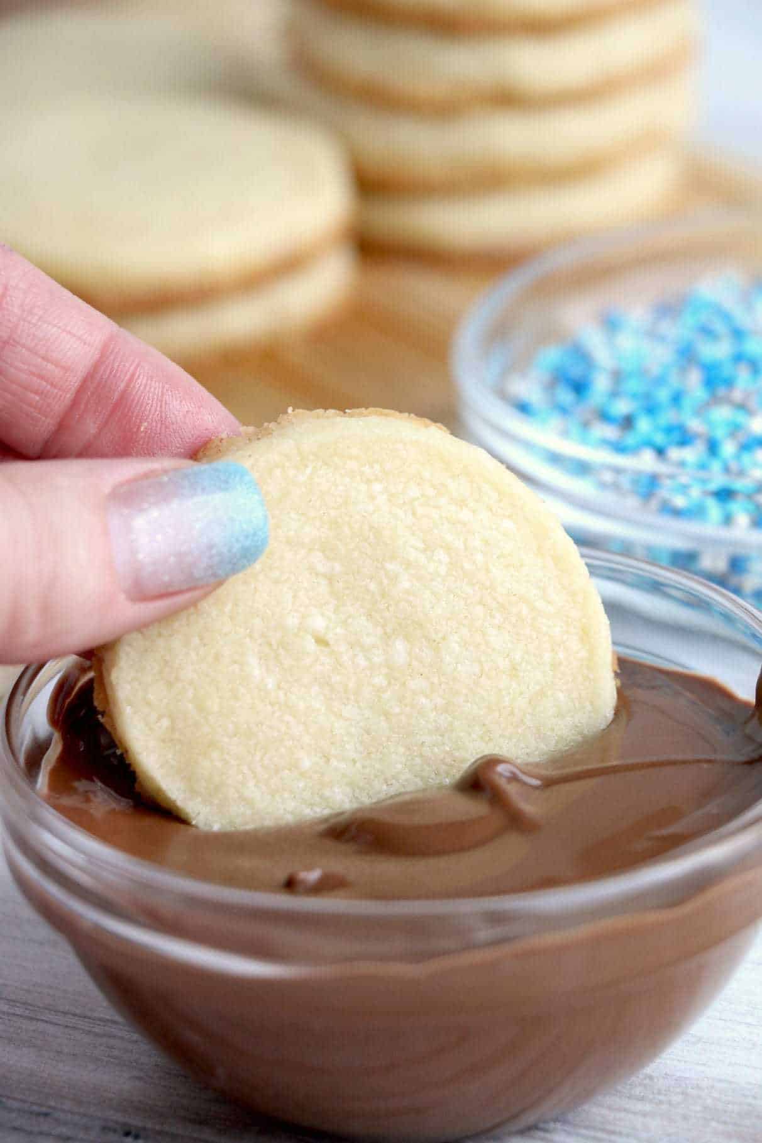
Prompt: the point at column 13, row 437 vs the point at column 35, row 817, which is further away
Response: the point at column 13, row 437

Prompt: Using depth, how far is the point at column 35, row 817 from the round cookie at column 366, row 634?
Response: 39 millimetres

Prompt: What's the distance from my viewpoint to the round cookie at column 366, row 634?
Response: 227 millimetres

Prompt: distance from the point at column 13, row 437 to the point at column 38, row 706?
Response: 55 millimetres

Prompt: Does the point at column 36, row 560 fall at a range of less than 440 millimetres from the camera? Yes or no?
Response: yes

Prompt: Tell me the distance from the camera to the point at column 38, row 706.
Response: 235 millimetres

